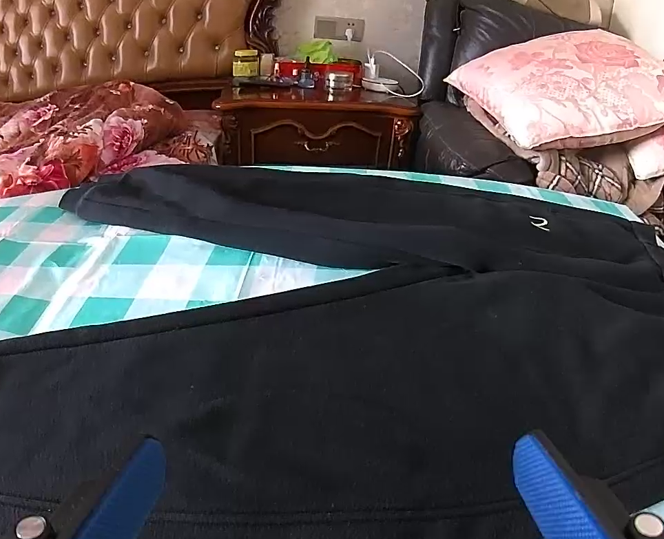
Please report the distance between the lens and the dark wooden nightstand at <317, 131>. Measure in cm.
117.9 cm

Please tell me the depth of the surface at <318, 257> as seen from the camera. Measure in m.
0.429 m

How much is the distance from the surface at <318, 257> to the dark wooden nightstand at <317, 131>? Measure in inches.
33.2 in

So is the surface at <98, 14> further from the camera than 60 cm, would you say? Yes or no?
yes

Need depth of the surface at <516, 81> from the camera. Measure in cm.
84.9 cm

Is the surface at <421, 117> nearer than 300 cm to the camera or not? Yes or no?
yes

